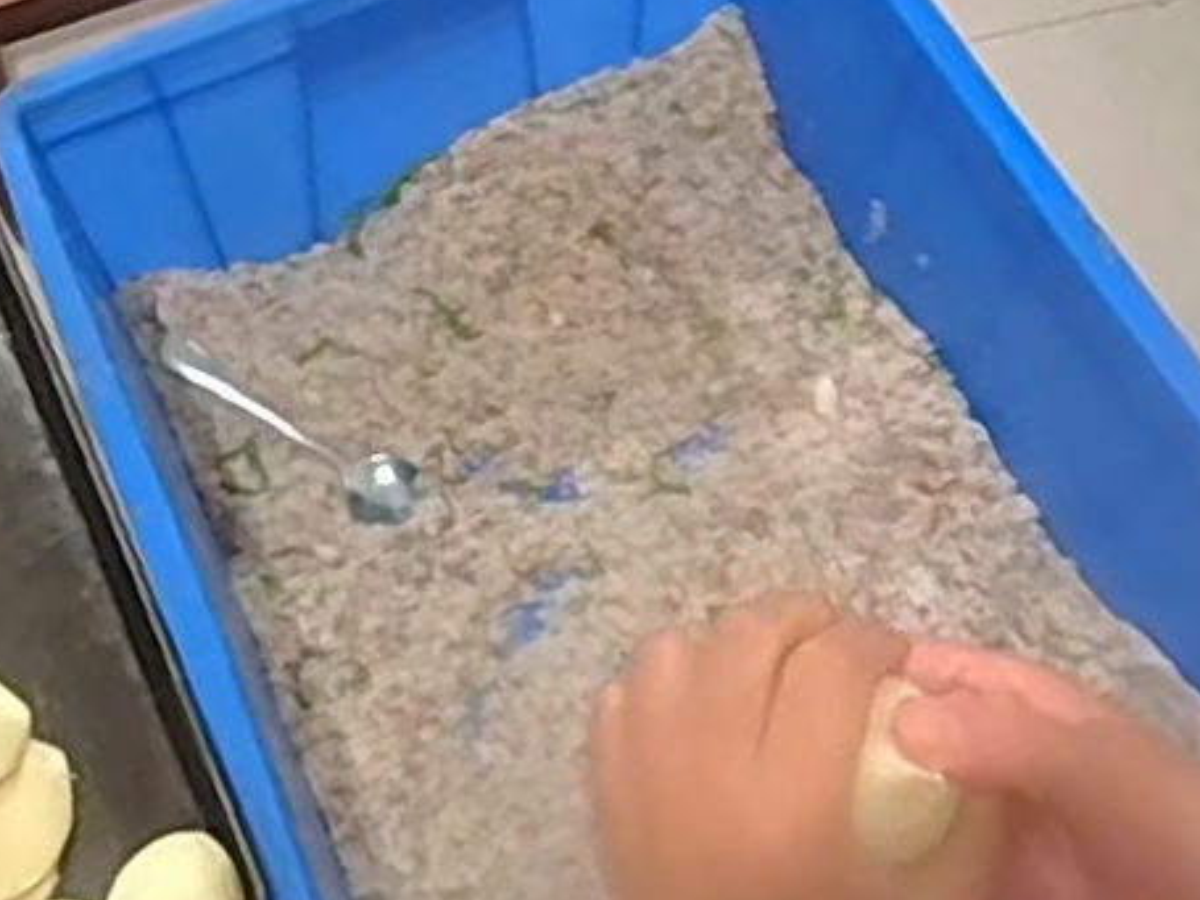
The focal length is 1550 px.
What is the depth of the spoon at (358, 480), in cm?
80.3
